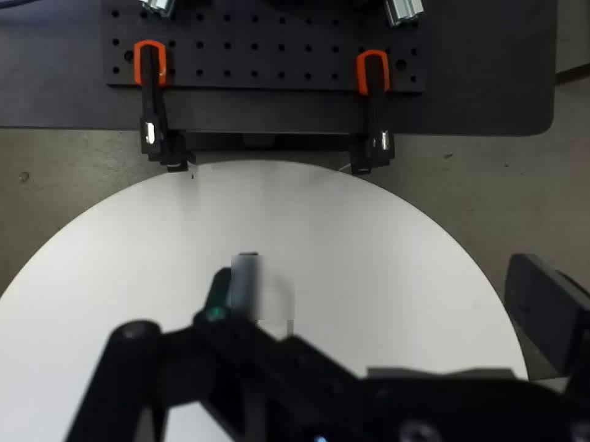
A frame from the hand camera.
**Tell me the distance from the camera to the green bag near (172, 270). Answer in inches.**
not in the image

